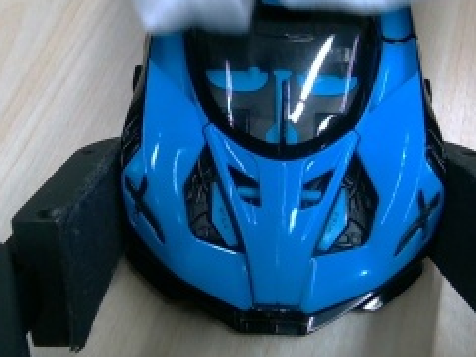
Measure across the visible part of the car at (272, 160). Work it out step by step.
Physical span ≈ 6.1 cm
Endpoints: (121, 154), (445, 169)
Span in the image = √((445 - 121)² + (169 - 154)²) = 324 px
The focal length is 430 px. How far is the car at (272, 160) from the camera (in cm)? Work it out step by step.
Distance from the camera = focal length · physical span / span in the image = 430 · 6.1 / 324 = 8.1 cm
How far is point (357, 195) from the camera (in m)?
0.077
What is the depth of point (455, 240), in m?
0.079
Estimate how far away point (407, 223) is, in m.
0.076
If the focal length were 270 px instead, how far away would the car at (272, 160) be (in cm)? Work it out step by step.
Distance from the camera = focal length · physical span / span in the image = 270 · 6.1 / 324 = 5.1 cm
